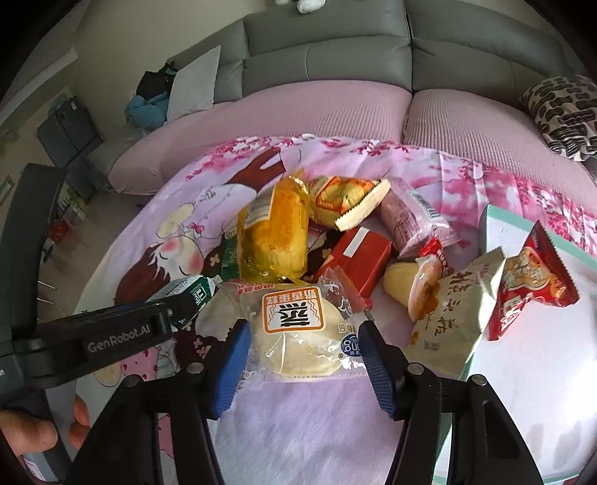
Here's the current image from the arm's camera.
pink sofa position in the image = column 299, row 112
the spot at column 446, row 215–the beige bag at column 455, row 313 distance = 13.3 centimetres
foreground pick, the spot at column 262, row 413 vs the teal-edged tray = the spot at column 262, row 413
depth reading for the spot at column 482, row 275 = 11.3 centimetres
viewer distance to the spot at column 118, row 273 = 25.8 centimetres
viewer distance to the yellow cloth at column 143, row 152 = not visible
